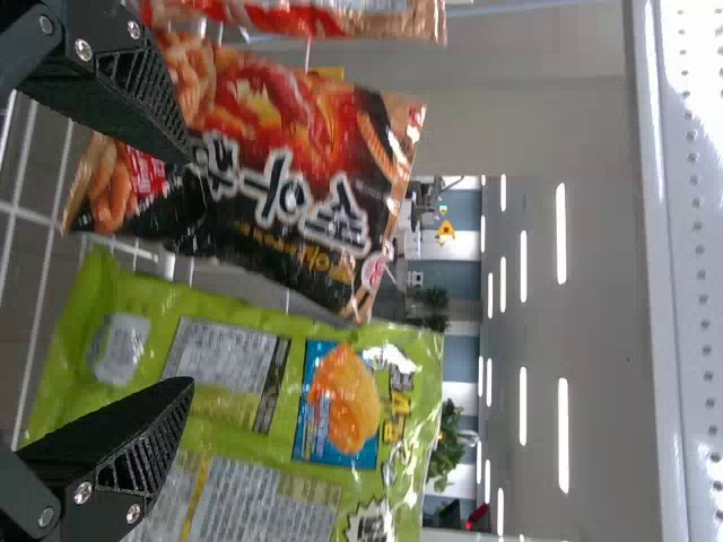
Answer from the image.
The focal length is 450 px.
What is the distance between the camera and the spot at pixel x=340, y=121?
Approx. 281 mm.
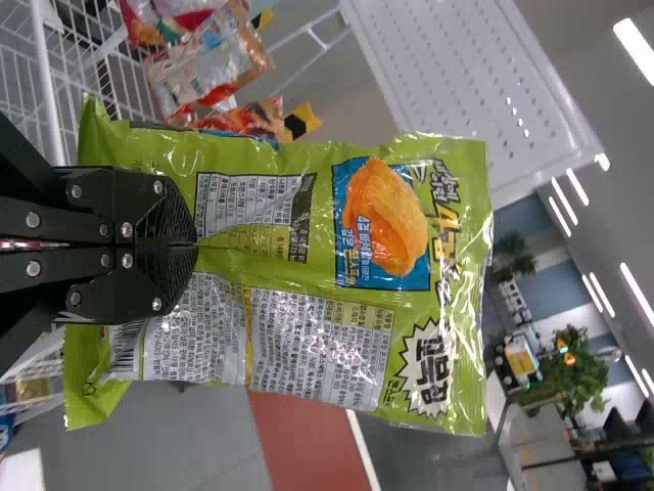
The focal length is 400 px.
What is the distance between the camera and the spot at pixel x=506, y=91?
Approx. 496 mm.
